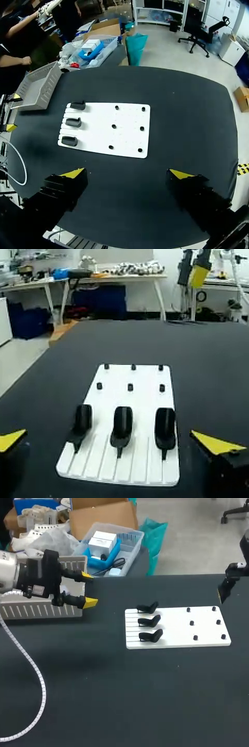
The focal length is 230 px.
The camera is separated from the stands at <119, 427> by 30 centimetres.
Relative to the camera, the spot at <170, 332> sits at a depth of 72 centimetres.
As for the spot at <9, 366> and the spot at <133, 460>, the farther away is the spot at <9, 366>.
